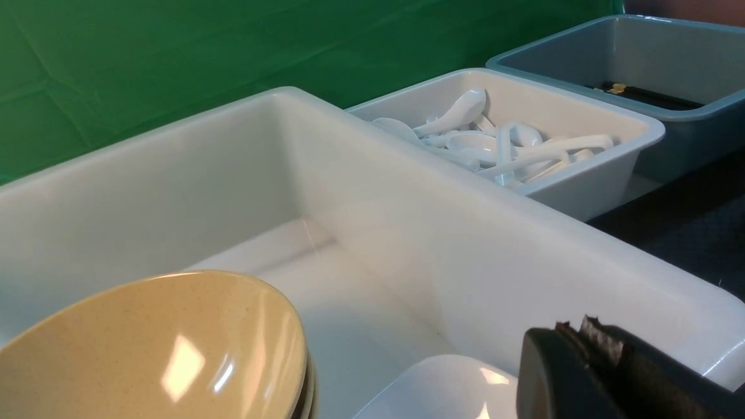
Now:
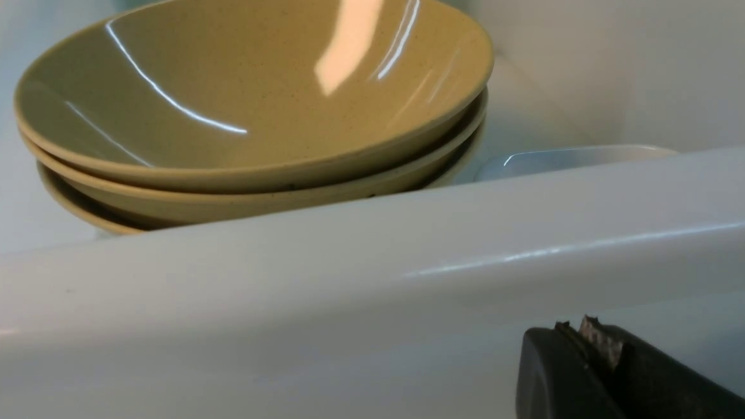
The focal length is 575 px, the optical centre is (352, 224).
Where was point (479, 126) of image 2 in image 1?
[311, 408]
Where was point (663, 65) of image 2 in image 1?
[449, 269]
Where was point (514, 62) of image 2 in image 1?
[349, 252]
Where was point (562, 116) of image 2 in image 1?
[398, 300]
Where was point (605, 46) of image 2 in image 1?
[407, 250]
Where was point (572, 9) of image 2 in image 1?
[374, 218]
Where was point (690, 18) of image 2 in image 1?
[453, 238]
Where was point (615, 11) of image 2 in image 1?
[404, 225]
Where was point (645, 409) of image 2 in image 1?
on the gripper
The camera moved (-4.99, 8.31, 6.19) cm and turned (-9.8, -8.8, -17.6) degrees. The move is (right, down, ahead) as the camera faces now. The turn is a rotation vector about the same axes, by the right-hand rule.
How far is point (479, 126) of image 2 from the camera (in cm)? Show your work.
Match in image 1: (311, 408)
Lens distortion: small
Corrected for the turn = (311, 408) rotated by (9.8, 8.8, 17.6) degrees = (361, 298)
Shift in y = 298 - 126 = 172 px
Pixels from centre = 298 - 224 = 74 px
Depth = (focal length * move down - pixels from centre * move ahead) / shift = (575 * 8.31 - 74 * 6.19) / 172 = (4778.25 - 458.06) / 172 = 4320.19 / 172 = 25.1 cm
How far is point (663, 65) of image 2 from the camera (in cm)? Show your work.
Match in image 1: (449, 269)
Lens distortion: small
Corrected for the turn = (449, 269) rotated by (9.8, 8.8, 17.6) degrees = (537, 214)
Shift in y = 214 - 65 = 149 px
Pixels from centre = 214 - 224 = -10 px
Depth = (focal length * move down - pixels from centre * move ahead) / shift = (575 * 8.31 - (-10) * 6.19) / 149 = (4778.25 - (-61.9)) / 149 = 4840.15 / 149 = 32.5 cm
